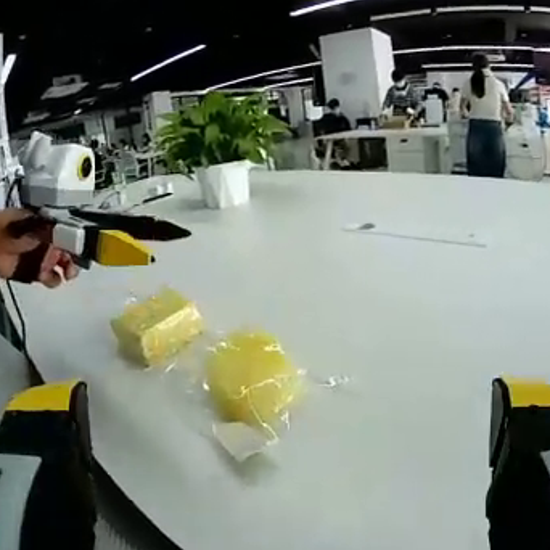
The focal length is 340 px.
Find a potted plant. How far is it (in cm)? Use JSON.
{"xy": [211, 139], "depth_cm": 83.9}
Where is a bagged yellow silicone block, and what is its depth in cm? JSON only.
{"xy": [156, 327], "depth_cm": 34.3}
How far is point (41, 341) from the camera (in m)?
0.369
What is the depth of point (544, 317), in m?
0.310
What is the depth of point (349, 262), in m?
0.535
